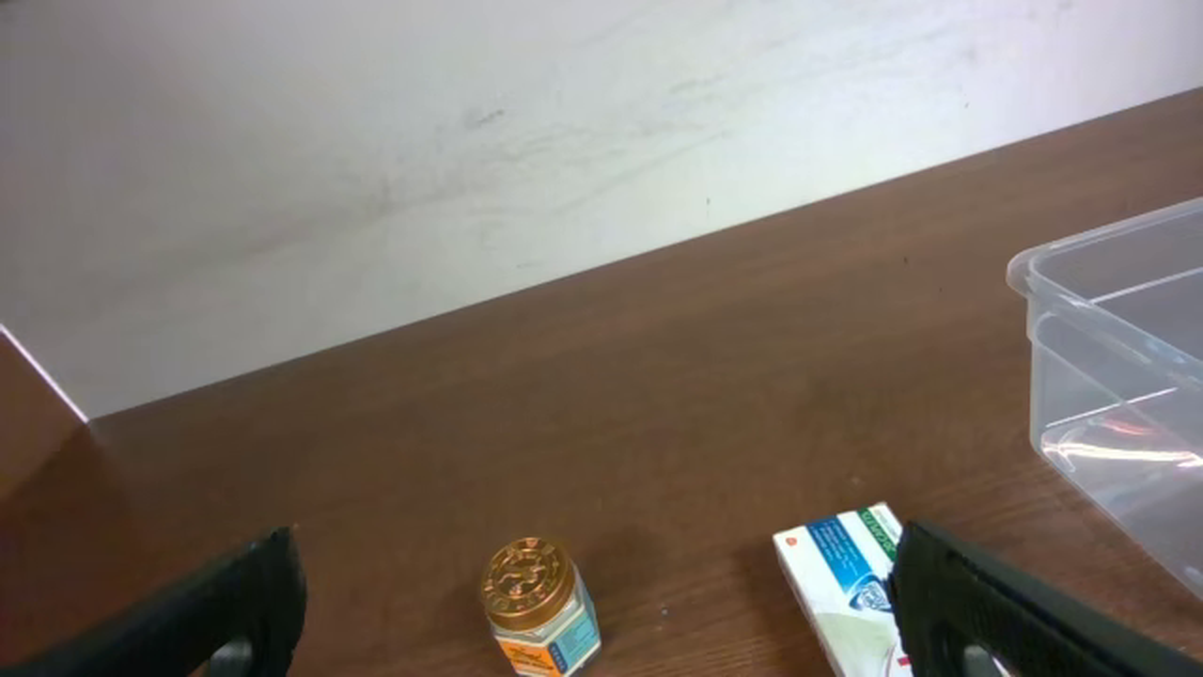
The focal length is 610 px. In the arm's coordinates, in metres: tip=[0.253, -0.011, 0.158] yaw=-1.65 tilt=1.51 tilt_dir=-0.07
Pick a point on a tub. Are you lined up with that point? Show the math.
Tub: at (1109, 320)
Where the gripper would land, going straight down: below the picture
Offset right in the picture ≈ 0.177 m
Offset up in the picture ≈ 0.135 m
Picture right, in the arm's axes = (cos(yaw), sin(yaw)) = (cos(-1.65), sin(-1.65)) = (-0.079, -0.997)
Picture up, in the arm's axes = (-sin(yaw), cos(yaw)) = (0.997, -0.079)
Move = offset right · picture right + offset up · picture up = 0.177 · (-0.079, -0.997) + 0.135 · (0.997, -0.079) = (0.121, -0.187) m
New position = tip + move = (0.253, -0.011) + (0.121, -0.187) = (0.374, -0.198) m
Distance to move = √(0.121² + (-0.187)²) = 0.223 m
Lined up (within 0.02 m)? 0.223 ≥ 0.02, so no
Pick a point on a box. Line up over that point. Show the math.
Box: at (844, 566)
Where the gripper would land, going straight down: below the picture
Offset right in the picture ≈ 0.061 m
Offset up in the picture ≈ 0.098 m
Picture right, in the arm's axes = (cos(yaw), sin(yaw)) = (cos(-1.65), sin(-1.65)) = (-0.079, -0.997)
Picture up, in the arm's axes = (-sin(yaw), cos(yaw)) = (0.997, -0.079)
Move = offset right · picture right + offset up · picture up = 0.061 · (-0.079, -0.997) + 0.098 · (0.997, -0.079) = (0.093, -0.069) m
New position = tip + move = (0.253, -0.011) + (0.093, -0.069) = (0.346, -0.080) m
Distance to move = √(0.093² + (-0.069)²) = 0.116 m
Lined up before the move (within 0.02 m)? 0.116 ≥ 0.02, so no
